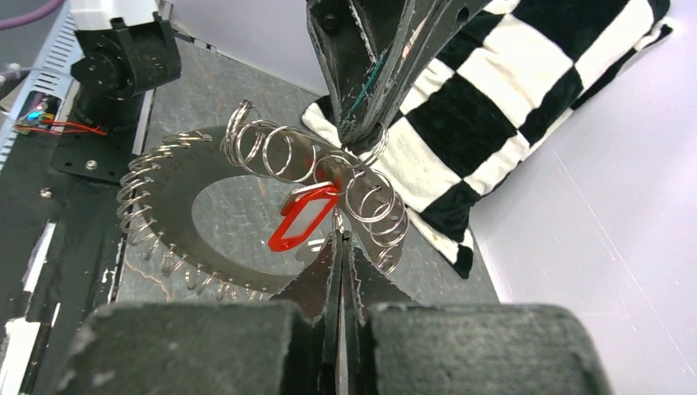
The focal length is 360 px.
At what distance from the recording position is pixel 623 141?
2.184ft

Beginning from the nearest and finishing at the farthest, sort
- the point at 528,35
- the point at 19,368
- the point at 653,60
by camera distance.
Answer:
the point at 19,368 → the point at 528,35 → the point at 653,60

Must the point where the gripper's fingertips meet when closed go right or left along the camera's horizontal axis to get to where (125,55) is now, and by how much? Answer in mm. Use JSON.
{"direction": "left", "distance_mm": 213}

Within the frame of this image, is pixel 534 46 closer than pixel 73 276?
No

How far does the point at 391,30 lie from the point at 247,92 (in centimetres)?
53.4

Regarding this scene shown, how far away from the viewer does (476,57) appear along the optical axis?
0.611m

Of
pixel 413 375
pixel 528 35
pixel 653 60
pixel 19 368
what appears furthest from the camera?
pixel 653 60

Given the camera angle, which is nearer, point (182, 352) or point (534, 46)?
point (182, 352)

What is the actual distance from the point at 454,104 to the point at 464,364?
0.645 metres

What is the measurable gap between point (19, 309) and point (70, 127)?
0.205 m

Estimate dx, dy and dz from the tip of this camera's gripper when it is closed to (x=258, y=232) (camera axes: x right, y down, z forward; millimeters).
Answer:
(-120, 30, 341)

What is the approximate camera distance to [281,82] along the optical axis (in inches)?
28.11

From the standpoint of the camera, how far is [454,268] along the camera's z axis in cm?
72.1

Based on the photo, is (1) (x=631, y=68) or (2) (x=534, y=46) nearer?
(2) (x=534, y=46)

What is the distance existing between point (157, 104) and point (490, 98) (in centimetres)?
53.3

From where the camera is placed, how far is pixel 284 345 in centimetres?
3.3

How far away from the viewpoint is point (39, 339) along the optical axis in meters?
0.301

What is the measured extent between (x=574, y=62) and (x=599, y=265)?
37.1cm

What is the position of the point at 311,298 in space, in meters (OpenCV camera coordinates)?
(-0.008, 0.022, 0.079)

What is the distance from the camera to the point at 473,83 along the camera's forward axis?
0.614 metres

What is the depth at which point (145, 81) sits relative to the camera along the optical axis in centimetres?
36.7

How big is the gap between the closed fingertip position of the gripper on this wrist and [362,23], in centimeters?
9.7

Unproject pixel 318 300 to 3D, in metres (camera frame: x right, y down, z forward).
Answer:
(-0.006, 0.022, 0.078)

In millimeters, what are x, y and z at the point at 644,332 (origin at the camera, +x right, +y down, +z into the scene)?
(495, 221, 585)

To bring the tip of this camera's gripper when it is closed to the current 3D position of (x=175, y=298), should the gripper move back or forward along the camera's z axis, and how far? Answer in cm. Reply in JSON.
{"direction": "forward", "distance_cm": 23.3}

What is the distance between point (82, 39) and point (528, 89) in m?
0.638

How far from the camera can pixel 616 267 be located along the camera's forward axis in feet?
2.077
